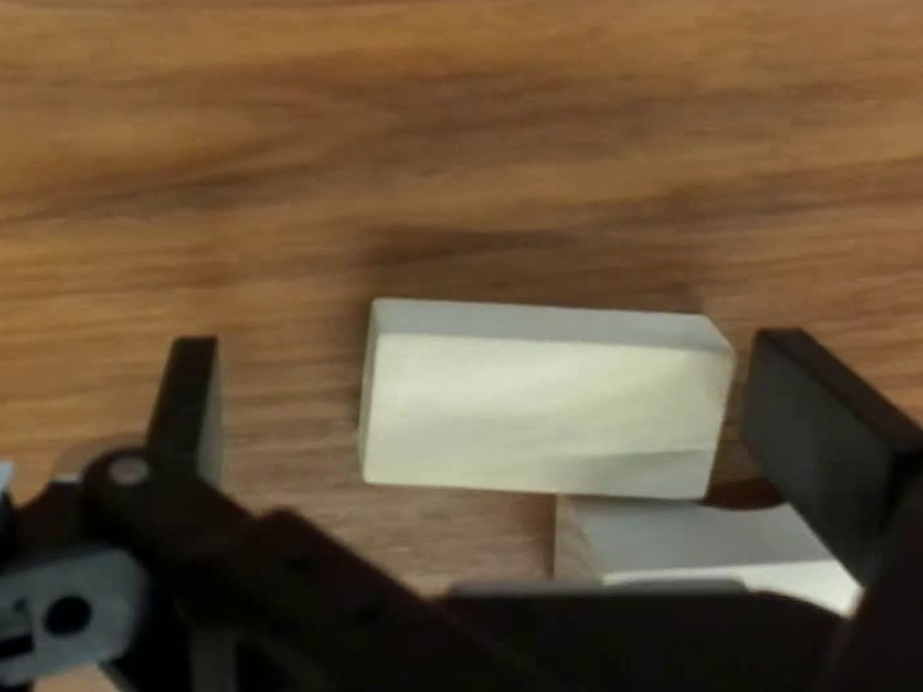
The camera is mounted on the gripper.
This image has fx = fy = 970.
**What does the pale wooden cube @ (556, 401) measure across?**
3.3 cm.

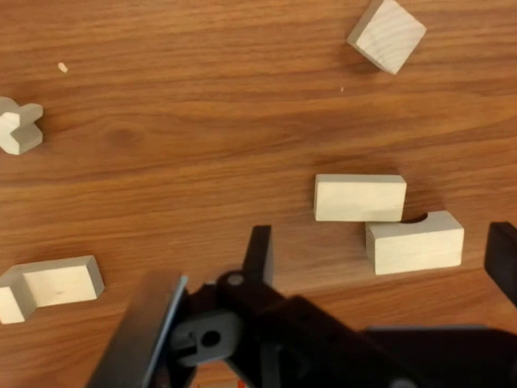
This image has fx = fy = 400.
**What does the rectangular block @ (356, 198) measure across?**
3.2 cm.

